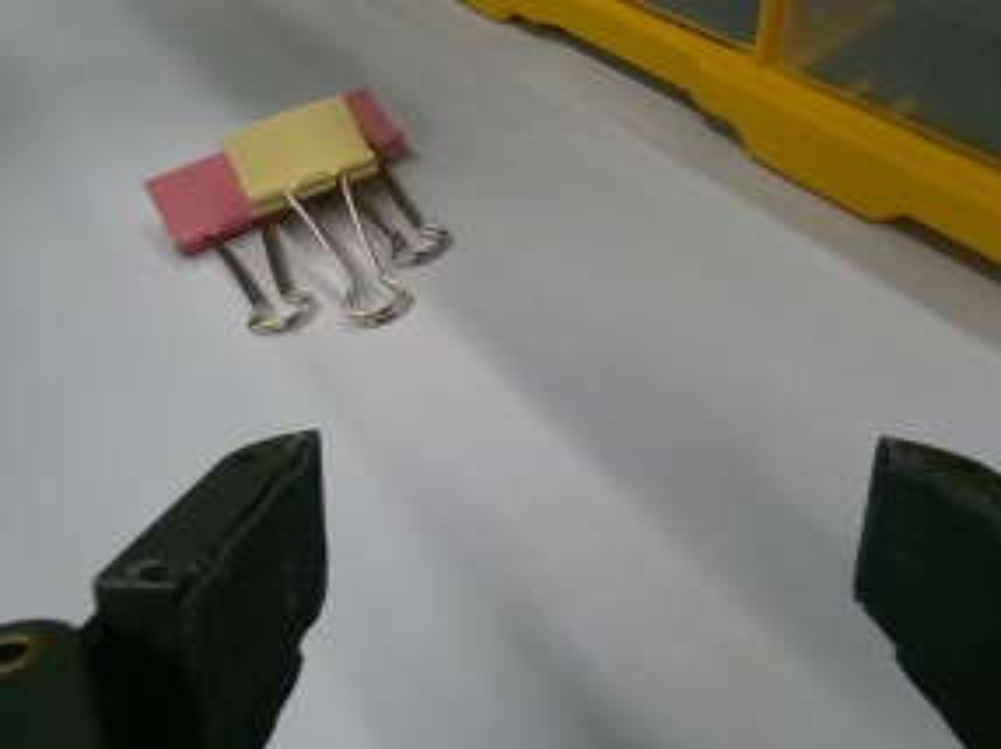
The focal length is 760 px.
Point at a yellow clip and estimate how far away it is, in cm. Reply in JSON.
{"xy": [292, 148], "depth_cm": 23.7}
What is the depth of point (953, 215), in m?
0.210
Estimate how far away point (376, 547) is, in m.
0.183
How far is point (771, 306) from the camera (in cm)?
21.4
